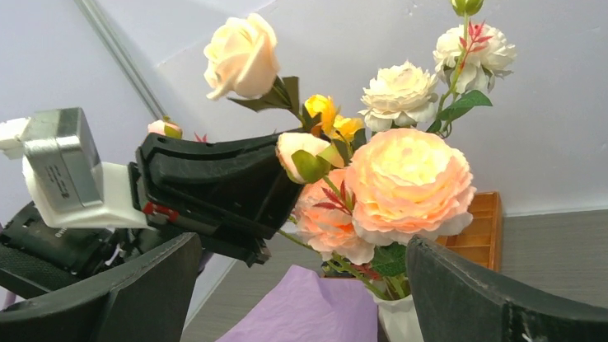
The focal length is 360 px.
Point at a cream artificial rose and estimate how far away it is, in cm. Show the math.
Position in the image: (240, 49)
Endpoints: (236, 18), (244, 96)
Size in the image = sqrt((244 - 236)^2 + (96 - 18)^2) = 78 px
True size: about 4.1 cm
Distance = focal length * true size / size in the image = 360 * 4.1 / 78 = 18.9 cm
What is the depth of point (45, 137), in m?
0.164
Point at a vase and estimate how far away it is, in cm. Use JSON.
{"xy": [397, 311], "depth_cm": 40.4}
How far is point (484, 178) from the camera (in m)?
0.759
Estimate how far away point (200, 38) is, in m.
0.850
